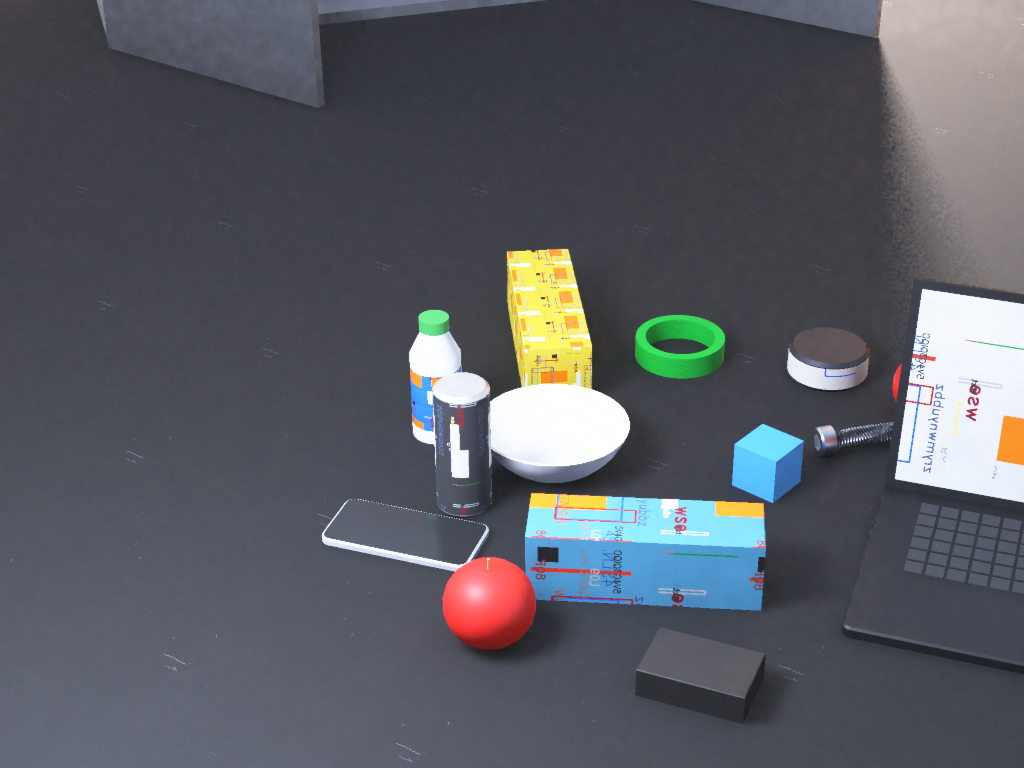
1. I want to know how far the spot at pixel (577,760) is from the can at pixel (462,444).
0.35 m.
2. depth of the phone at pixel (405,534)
1.66 m.
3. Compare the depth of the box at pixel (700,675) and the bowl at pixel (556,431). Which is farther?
The bowl.
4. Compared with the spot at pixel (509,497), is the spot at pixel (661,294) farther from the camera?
Yes.
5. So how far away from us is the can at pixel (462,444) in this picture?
1.65 m.
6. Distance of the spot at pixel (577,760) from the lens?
1.41 m.
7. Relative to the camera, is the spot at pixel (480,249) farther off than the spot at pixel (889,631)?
Yes.
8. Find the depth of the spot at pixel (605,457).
1.70 m.
